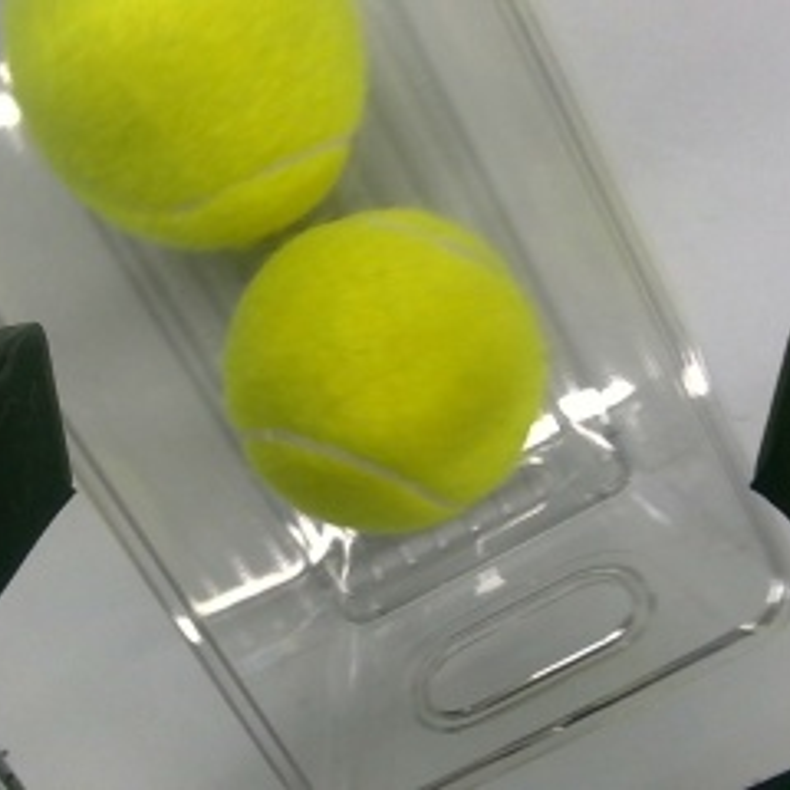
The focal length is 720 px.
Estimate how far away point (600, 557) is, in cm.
20.3
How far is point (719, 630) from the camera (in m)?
0.21
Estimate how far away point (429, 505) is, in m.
0.14
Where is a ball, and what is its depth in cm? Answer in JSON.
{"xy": [383, 353], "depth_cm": 13.0}
